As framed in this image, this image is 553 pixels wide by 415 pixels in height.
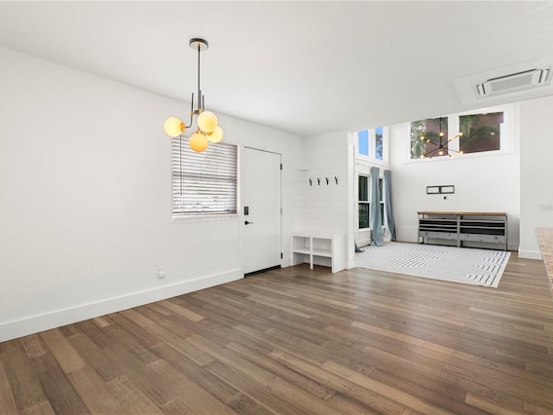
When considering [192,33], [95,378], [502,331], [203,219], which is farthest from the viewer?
[203,219]

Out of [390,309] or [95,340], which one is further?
[390,309]

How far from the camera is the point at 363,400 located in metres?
1.82

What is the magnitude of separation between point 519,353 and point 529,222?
496 centimetres

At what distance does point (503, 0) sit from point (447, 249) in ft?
21.1

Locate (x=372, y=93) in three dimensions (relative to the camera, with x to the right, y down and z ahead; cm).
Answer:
(119, -143, 369)

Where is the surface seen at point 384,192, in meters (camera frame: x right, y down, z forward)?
(3.29, -0.47, 9.11)

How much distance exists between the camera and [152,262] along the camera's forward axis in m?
3.54

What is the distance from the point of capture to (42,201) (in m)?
2.71

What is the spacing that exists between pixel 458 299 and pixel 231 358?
2.95 metres

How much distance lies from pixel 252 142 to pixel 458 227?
6.12m

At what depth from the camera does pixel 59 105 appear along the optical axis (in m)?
2.82

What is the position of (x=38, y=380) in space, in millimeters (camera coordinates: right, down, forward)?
(-1677, 1215, 1969)

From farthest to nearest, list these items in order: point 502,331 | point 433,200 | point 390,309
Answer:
point 433,200, point 390,309, point 502,331

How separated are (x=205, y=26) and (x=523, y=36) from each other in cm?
262

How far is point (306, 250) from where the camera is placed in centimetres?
559

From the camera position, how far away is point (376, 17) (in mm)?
2223

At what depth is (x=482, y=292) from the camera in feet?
13.0

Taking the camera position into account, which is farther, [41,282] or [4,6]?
[41,282]

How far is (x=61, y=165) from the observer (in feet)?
9.28

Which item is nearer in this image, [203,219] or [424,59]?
[424,59]

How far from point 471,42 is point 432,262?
4356 mm

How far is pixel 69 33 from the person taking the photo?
91.5 inches
